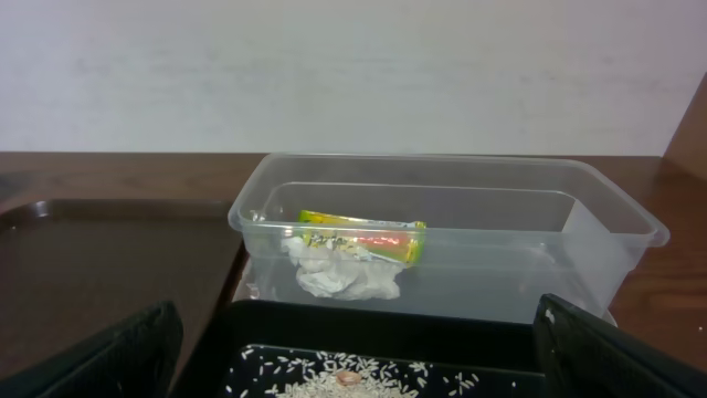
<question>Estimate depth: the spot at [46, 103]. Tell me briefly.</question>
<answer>I'd estimate 57.7 cm.</answer>
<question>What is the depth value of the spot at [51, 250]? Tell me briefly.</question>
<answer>Close to 38.0 cm.</answer>
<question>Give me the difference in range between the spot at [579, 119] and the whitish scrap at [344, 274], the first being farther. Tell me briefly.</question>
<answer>29.5 cm, approximately.</answer>
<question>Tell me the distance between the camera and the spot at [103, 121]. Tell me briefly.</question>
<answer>59.1 cm.</answer>
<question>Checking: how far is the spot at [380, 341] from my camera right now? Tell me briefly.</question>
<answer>Depth: 26.8 cm.</answer>
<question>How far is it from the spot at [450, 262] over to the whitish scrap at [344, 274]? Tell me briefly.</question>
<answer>Roughly 8.4 cm.</answer>
